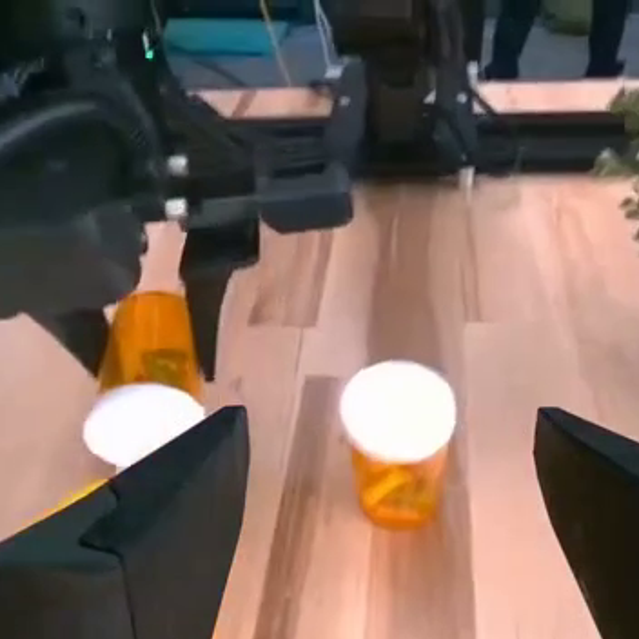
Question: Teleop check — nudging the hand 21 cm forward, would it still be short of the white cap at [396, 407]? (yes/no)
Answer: no

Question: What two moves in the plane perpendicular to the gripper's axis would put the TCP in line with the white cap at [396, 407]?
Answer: 0.9 cm right, then 5.4 cm down

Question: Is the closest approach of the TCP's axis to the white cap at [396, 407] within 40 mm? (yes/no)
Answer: no

